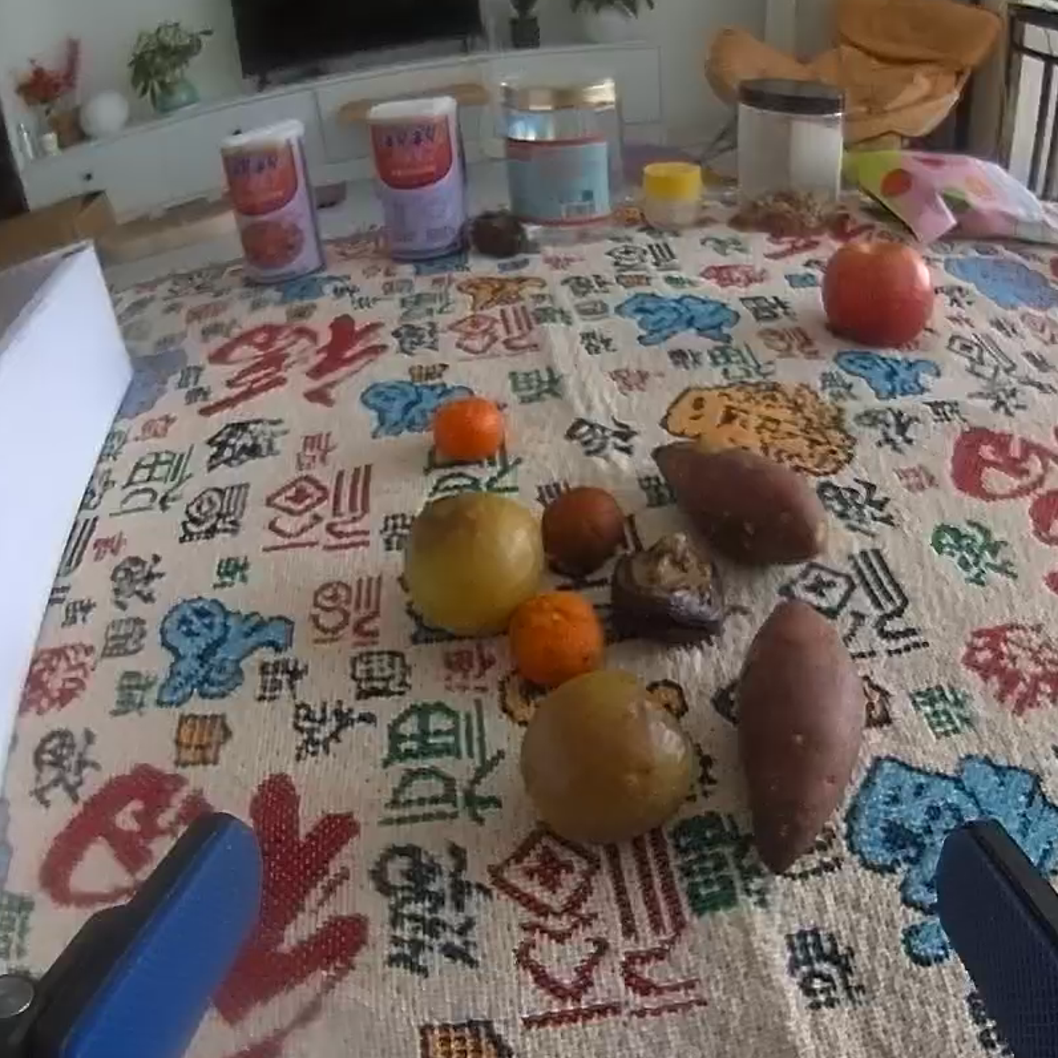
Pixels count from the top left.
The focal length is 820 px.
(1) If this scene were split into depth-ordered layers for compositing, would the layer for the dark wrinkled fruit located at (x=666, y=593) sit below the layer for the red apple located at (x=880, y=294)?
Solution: no
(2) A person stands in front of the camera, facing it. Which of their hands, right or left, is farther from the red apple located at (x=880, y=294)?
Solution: right
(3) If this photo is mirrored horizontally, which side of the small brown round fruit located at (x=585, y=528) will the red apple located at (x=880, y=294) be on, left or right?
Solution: left
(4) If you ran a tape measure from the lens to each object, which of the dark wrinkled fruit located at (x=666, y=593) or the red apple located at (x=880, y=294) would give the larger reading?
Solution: the red apple
